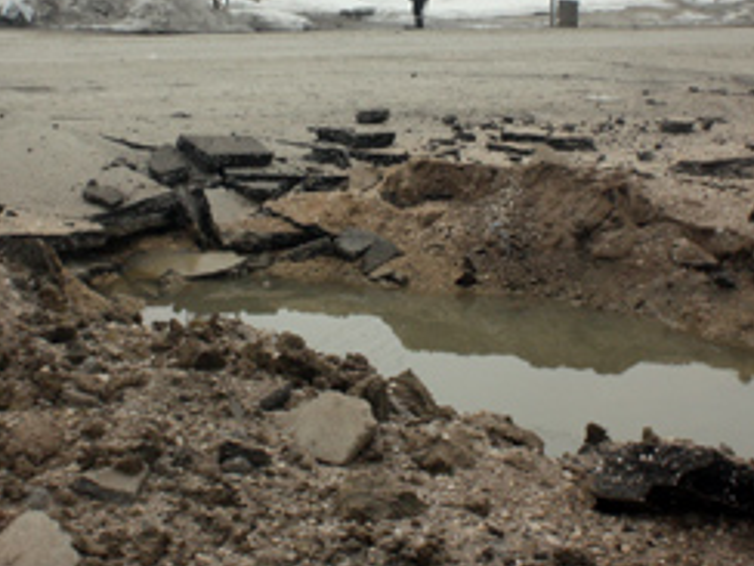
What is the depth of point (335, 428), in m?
4.34
